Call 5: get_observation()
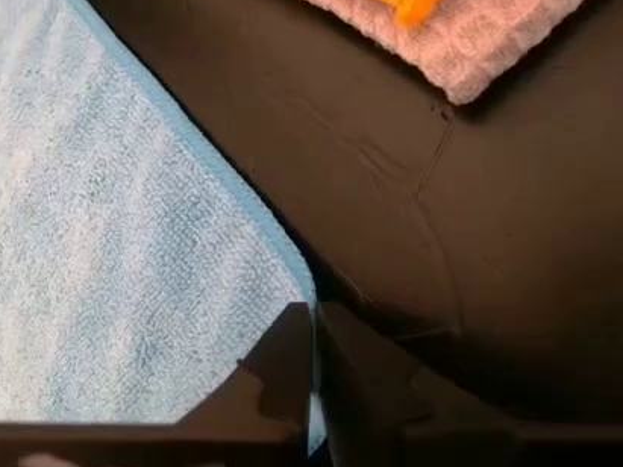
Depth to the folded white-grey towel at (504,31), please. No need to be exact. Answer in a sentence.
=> The camera is 10 cm from the folded white-grey towel at (504,31).
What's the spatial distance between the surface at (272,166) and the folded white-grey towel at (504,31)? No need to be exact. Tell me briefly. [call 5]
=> Close to 6 cm.
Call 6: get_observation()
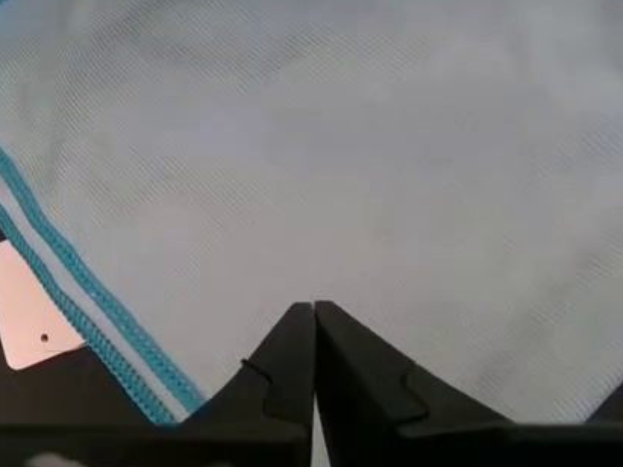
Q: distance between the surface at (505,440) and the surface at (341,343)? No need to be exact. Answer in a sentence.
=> It's about 5 cm.
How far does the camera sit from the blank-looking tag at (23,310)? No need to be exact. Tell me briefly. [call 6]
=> Estimated at 18 cm.
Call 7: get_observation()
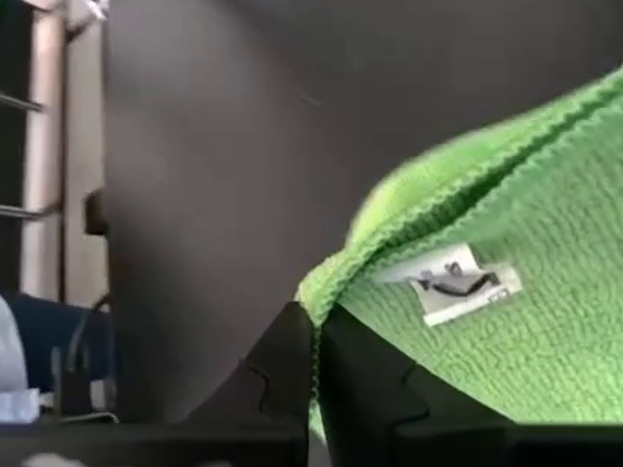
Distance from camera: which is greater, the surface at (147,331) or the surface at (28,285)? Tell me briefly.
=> the surface at (28,285)
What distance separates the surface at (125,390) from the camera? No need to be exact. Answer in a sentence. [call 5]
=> That's 15 cm.
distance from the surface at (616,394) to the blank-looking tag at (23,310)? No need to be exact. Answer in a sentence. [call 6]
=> That's roughly 20 cm.
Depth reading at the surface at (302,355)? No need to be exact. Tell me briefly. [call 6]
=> Close to 8 cm.
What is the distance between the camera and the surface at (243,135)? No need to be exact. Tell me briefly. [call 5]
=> About 14 cm from the camera.
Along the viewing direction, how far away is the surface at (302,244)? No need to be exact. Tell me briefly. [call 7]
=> 23 cm, roughly.
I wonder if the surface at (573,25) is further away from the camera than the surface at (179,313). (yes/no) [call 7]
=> No
